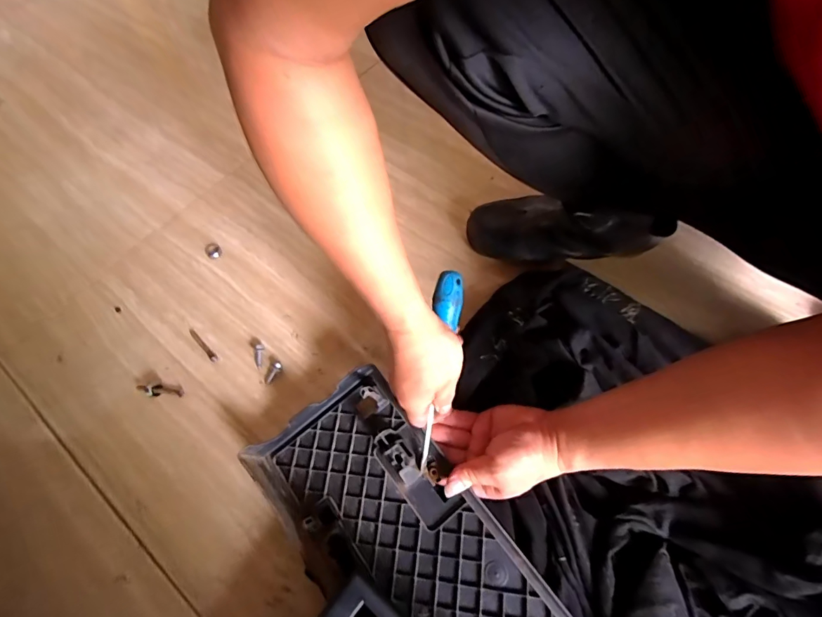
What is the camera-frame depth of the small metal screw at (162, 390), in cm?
50.2
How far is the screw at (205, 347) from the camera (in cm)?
52.6
